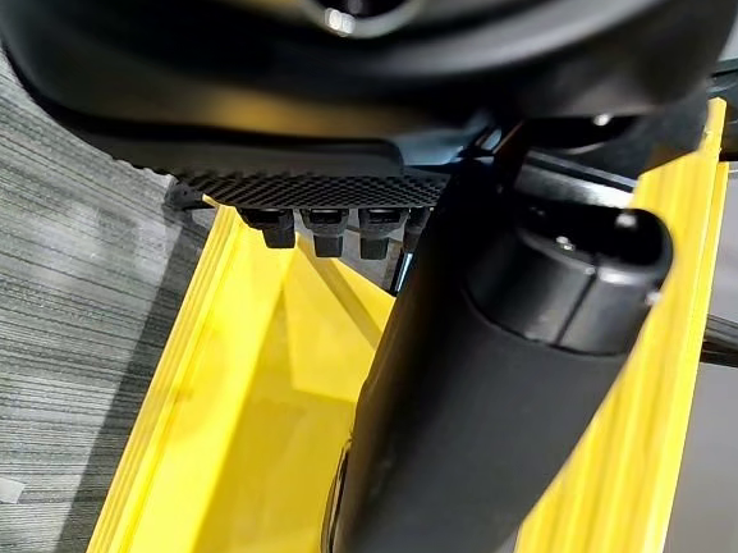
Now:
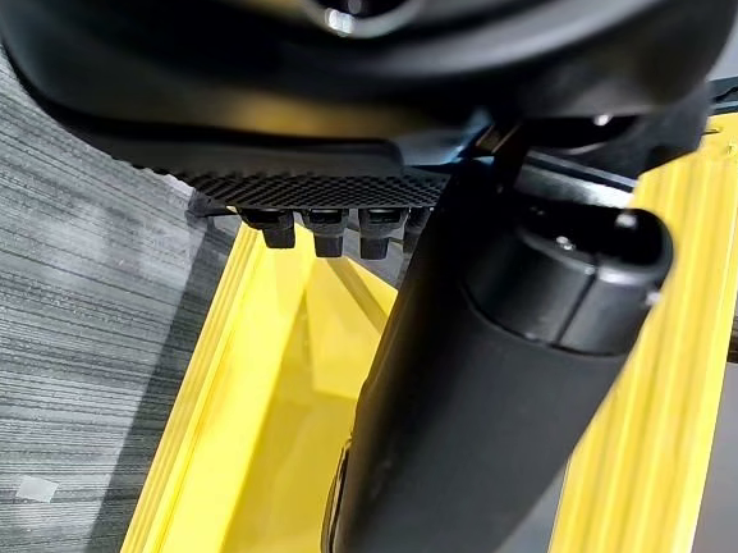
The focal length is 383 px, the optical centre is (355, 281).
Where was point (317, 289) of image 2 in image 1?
[296, 287]
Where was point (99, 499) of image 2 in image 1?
[68, 501]
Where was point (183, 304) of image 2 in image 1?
[159, 299]
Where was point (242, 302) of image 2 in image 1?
[215, 297]
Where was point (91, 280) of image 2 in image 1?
[60, 274]
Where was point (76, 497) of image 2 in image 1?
[44, 498]
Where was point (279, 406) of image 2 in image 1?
[254, 404]
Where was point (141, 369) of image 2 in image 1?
[113, 366]
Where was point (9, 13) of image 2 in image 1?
on the gripper
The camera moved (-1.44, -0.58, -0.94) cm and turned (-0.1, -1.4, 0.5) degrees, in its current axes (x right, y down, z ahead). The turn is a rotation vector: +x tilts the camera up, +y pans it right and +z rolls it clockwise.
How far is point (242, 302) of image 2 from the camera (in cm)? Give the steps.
In image 1: (215, 297)
Lens distortion: small
Corrected for the turn = (215, 297) rotated by (0.1, 1.4, -0.5) degrees = (226, 297)
Shift in x = 226 − 242 = -16 px
Pixels from centre = 226 − 355 = -129 px
Depth = (focal length × move right − pixels from centre × move ahead) / shift = (383 × (-1.44) − (-129) × (-0.94)) / (-16) = (-551.52 − 121.26) / (-16) = -672.78 / (-16) = 42.0 cm
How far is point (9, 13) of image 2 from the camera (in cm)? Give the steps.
In image 1: it moves with the camera, so can't triangulate
Depth by eye ≈ 4.1 cm
